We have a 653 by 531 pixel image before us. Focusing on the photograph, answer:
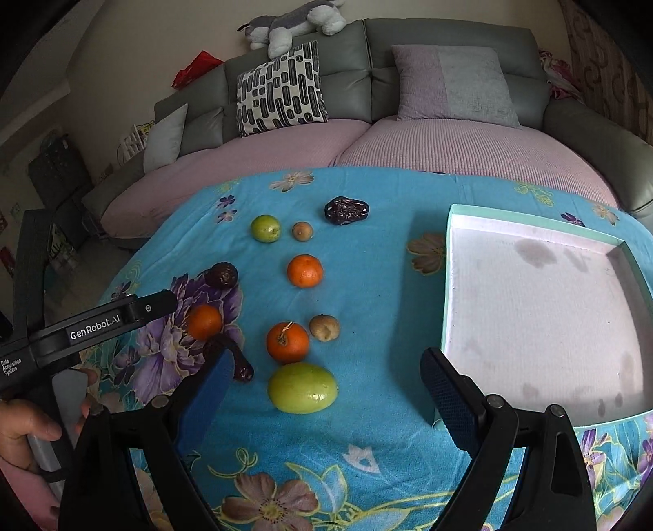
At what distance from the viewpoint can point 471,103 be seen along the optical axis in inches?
19.99

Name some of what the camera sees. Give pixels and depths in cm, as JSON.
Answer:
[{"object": "shallow teal-rimmed tray", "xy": [451, 286], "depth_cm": 19.7}, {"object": "tangerine", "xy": [287, 342], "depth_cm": 19.0}, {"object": "dark date", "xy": [346, 210], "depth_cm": 30.2}, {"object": "small green fruit", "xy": [266, 229], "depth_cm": 31.5}, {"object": "large green fruit", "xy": [302, 387], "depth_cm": 15.6}, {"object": "small brown fruit", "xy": [324, 326], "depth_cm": 20.1}]

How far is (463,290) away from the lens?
206 mm

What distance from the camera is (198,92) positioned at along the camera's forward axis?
102.9 cm

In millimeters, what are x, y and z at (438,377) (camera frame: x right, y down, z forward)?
(46, 39, 88)

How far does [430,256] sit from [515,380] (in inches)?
6.04

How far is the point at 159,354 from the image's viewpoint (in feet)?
0.751

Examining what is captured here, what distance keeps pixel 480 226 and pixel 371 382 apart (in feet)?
0.709

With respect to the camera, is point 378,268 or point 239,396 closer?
point 239,396

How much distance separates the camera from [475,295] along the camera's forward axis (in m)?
0.199

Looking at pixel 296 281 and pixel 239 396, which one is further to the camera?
pixel 296 281

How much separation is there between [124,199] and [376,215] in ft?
4.549

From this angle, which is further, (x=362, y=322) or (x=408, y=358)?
(x=362, y=322)

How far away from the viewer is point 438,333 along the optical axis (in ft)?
0.618

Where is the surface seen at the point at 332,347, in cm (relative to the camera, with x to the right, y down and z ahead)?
(0.6, 5.6, 20.3)

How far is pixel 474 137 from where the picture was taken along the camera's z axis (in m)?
0.443

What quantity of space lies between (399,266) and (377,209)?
0.362 feet

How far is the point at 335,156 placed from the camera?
59.4cm
